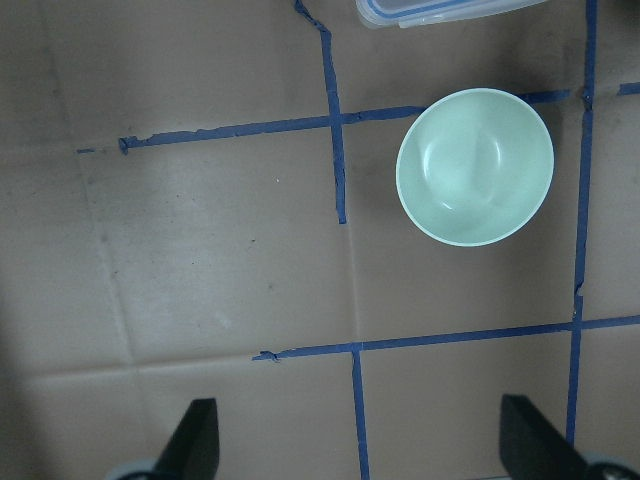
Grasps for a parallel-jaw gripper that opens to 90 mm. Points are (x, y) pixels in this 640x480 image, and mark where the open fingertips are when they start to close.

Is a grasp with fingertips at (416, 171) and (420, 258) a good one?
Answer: No

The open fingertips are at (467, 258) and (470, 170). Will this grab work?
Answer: Yes

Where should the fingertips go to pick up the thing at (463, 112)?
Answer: [[473, 149], [504, 83]]

